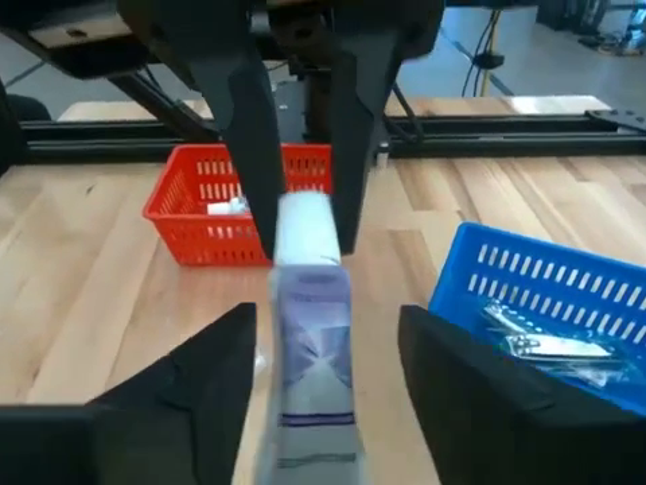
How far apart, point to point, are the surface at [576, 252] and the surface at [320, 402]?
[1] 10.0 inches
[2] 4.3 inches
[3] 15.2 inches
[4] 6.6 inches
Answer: 1
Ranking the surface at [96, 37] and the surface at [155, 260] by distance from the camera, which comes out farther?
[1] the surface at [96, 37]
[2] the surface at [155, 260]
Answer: 2
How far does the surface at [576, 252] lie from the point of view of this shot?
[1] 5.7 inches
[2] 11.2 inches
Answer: 2
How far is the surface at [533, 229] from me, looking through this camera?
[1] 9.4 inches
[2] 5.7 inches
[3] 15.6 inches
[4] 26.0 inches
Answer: 3
